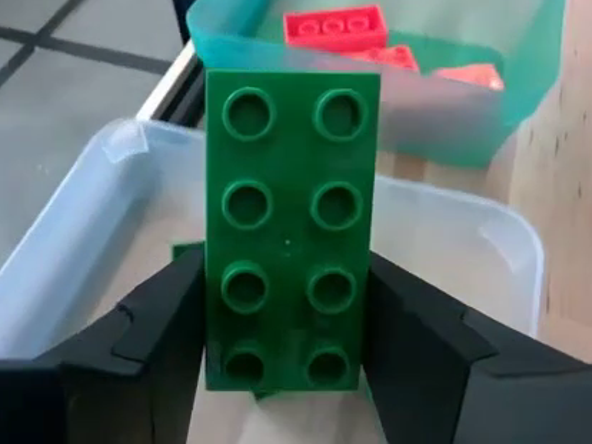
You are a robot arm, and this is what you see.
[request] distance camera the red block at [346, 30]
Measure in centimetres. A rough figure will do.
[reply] Close to 30 cm.
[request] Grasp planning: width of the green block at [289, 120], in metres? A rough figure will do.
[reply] That'd be about 0.03 m.
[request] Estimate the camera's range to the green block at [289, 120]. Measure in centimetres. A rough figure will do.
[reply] It's 8 cm away.
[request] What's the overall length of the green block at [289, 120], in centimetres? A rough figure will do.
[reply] Probably 6 cm.
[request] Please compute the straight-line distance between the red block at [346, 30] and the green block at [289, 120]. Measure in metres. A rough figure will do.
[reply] I'd say 0.25 m.
